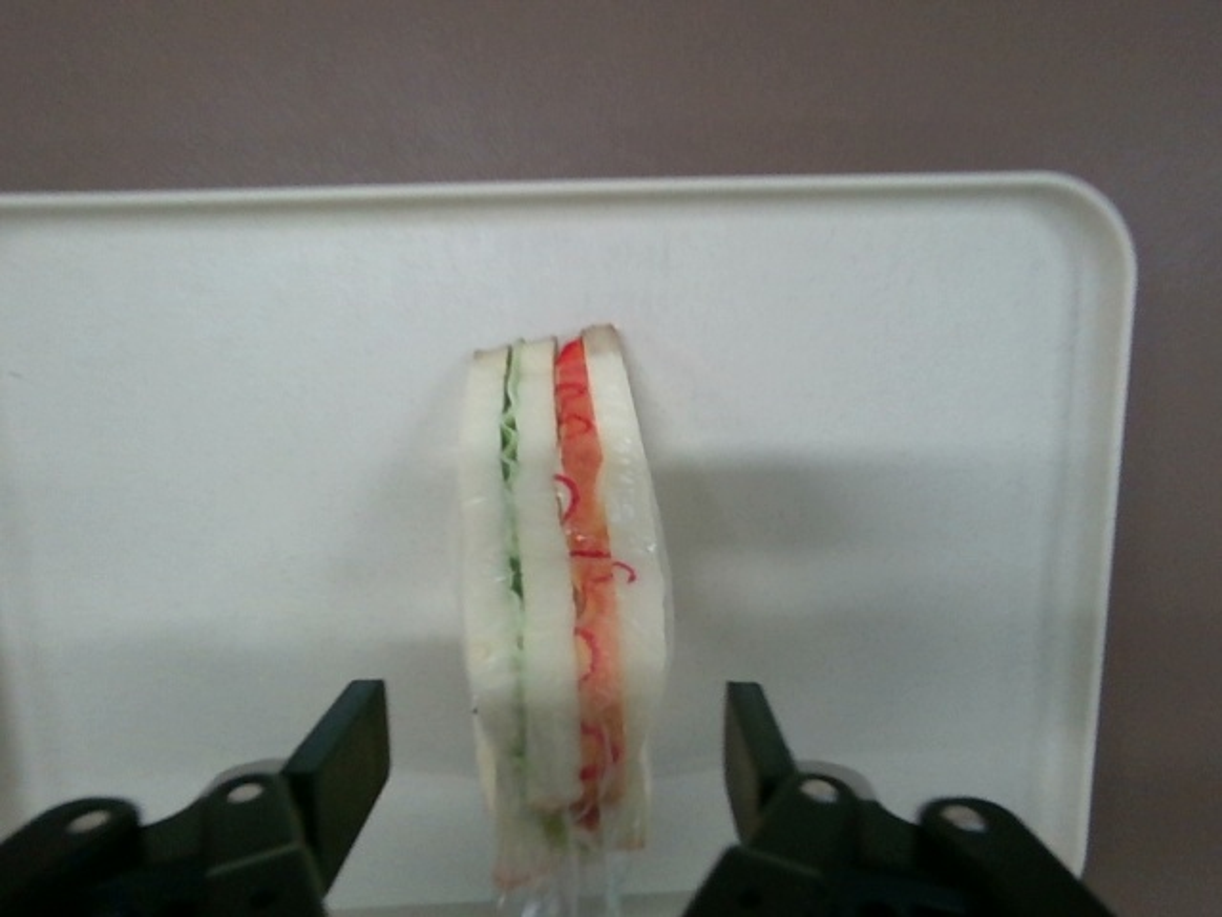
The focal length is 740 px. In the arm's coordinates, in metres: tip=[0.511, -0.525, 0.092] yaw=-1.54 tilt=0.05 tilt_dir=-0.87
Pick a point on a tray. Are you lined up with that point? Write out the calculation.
Tray: pixel (881, 363)
Where the gripper would land: (561, 705)
Offset right in the image ≈ 0.102 m
Offset up in the image ≈ 0.075 m
Image right, in the arm's axes = (cos(yaw), sin(yaw)) = (cos(-1.54), sin(-1.54)) = (0.031, -1.000)
Image up, in the arm's axes = (-sin(yaw), cos(yaw)) = (1.000, 0.031)
Move = offset right × image right + offset up × image up = 0.102 × (0.031, -1.000) + 0.075 × (1.000, 0.031) = (0.078, -0.100) m
New position = tip + move = (0.511, -0.525) + (0.078, -0.100) = (0.589, -0.625) m
Distance to move = √(0.078² + (-0.100)²) = 0.127 m
Lined up (within 0.02 m)? 0.127 ≥ 0.02, so no
